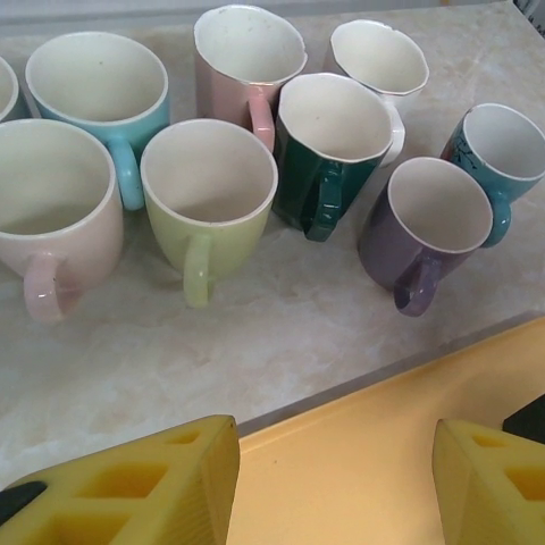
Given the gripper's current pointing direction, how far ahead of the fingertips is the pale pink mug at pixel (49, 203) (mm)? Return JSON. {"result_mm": 215}
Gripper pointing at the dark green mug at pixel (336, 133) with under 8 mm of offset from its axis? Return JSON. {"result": false}
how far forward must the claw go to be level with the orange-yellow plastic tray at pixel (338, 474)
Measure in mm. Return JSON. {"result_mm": 149}
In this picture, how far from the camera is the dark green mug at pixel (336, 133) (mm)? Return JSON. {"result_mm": 348}
